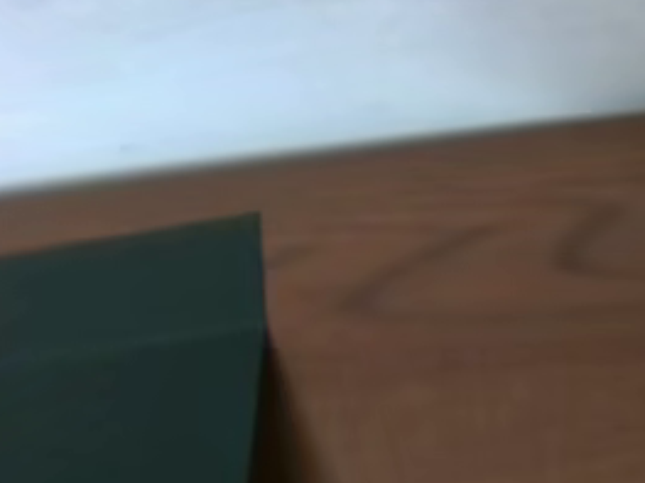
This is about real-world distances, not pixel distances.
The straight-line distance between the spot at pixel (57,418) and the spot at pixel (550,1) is thirty-six centimetres.
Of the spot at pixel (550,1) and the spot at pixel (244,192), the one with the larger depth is the spot at pixel (244,192).
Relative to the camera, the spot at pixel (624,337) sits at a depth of forty-four centimetres.
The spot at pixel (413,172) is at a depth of fifty-two centimetres.
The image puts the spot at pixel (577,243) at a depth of forty-seven centimetres.
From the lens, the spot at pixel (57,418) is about forty-seven centimetres away.
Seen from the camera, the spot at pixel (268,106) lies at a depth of fifty-two centimetres.
